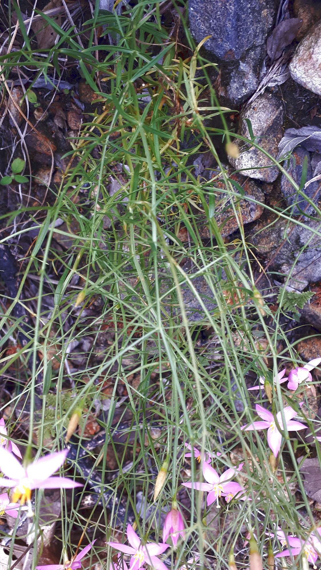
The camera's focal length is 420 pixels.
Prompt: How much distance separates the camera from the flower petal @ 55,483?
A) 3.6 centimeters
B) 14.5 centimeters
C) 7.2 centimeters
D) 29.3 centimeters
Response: B)

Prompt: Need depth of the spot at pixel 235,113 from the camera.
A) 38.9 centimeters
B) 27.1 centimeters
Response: B)

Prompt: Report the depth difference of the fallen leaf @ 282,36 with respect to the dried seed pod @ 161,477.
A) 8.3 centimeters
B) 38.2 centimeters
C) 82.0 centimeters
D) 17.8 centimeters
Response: A)

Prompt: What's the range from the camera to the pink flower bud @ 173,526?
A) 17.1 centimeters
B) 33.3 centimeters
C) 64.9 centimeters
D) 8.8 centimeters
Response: A)

